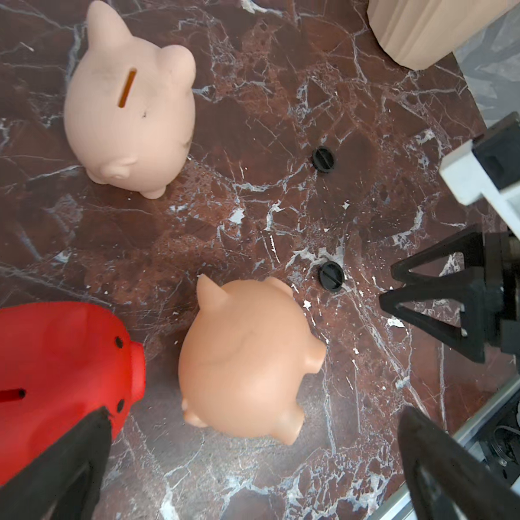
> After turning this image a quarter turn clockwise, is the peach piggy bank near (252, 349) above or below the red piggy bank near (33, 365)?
below
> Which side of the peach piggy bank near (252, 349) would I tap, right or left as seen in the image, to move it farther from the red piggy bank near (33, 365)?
left
